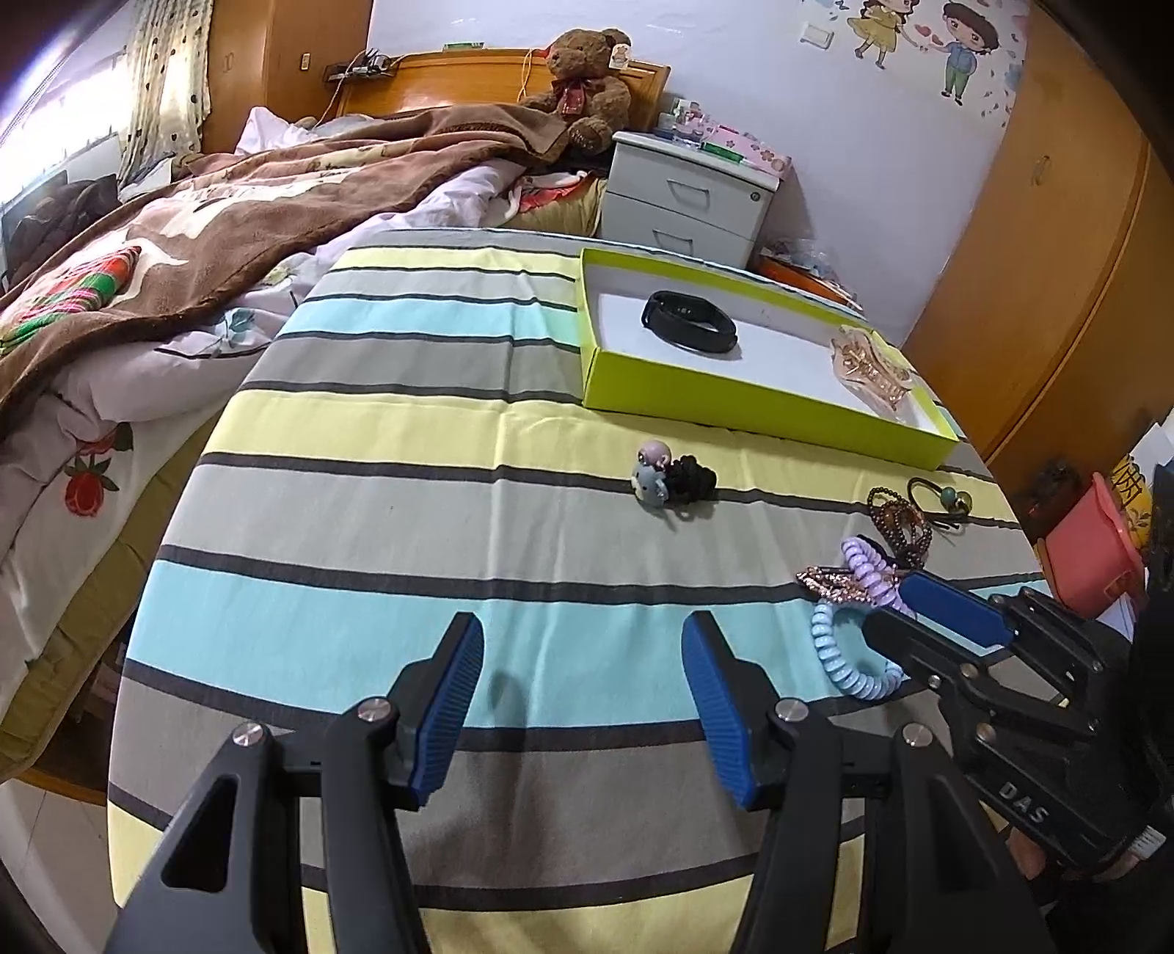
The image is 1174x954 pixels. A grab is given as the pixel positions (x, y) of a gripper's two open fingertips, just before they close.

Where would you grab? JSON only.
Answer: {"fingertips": [[641, 517], [679, 449]]}

